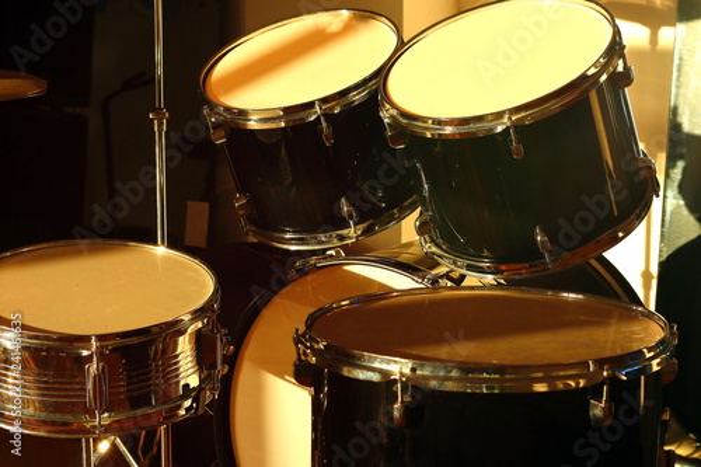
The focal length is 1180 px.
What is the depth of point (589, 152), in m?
1.572
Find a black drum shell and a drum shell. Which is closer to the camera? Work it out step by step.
Black drum shell: pixel (536, 187), depth ≈ 158.2 cm
Drum shell: pixel (481, 427), depth ≈ 136.3 cm
Comparison: 136.3 < 158.2
Answer: drum shell
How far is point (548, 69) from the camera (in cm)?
162.2
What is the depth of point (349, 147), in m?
1.806
